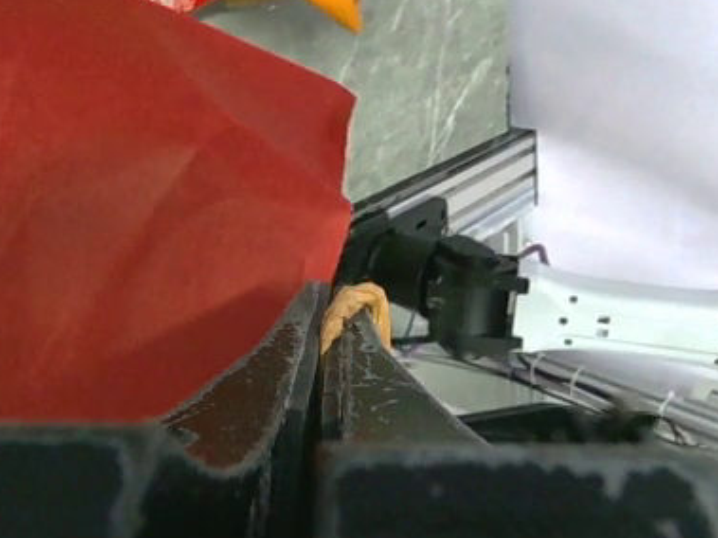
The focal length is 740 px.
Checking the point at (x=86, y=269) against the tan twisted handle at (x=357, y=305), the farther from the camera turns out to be the point at (x=86, y=269).
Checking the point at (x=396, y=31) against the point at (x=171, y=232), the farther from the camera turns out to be the point at (x=396, y=31).
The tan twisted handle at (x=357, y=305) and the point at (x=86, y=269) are 7 centimeters apart.
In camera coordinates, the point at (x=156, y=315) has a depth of 16 centimeters.
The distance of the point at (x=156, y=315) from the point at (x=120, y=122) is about 5 centimeters.
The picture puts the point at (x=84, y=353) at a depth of 16 centimeters.
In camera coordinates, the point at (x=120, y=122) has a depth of 17 centimeters.
